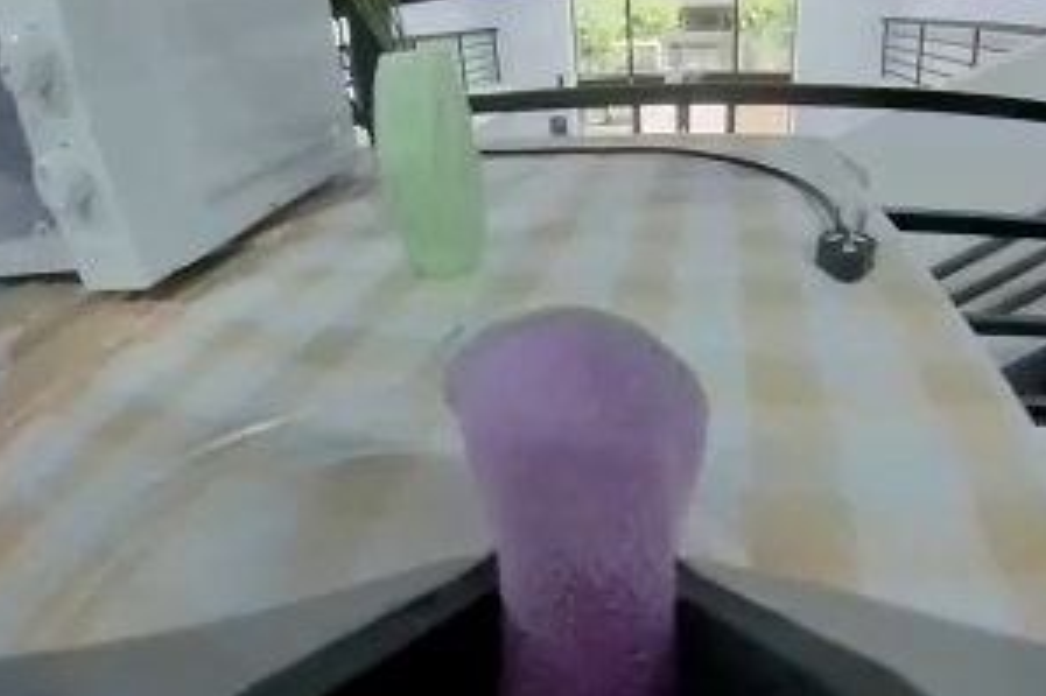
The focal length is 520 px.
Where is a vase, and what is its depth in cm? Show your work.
Location: (425, 131)
Edge pixels: (381, 170), (478, 156)
Apparent span = sqrt((478 - 381)^2 + (170 - 156)^2) = 98 px
Actual span ≈ 5.2 cm
Distance from the camera = focal length * actual span / apparent span = 520 * 5.2 / 98 = 27.6 cm
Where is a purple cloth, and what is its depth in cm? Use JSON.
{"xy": [582, 417], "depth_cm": 9.5}
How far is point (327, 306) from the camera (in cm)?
27.6
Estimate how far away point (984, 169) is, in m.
1.956
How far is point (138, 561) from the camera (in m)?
0.127
